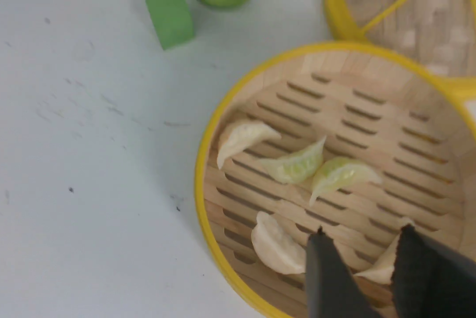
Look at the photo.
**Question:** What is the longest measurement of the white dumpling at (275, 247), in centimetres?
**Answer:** Approximately 4.9 cm.

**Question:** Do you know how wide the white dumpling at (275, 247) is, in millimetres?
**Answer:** Approximately 31 mm.

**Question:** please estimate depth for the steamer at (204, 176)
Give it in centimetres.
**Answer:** Approximately 33.6 cm.

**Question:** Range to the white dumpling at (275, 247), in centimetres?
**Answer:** Approximately 31.3 cm.

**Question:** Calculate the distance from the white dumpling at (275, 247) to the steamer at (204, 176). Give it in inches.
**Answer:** Approximately 3.2 in.

